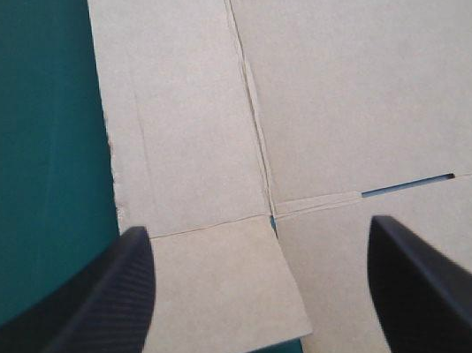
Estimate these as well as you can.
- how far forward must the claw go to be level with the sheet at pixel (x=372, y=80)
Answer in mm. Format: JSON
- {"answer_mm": 204}
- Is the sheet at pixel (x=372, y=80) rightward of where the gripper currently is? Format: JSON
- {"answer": true}
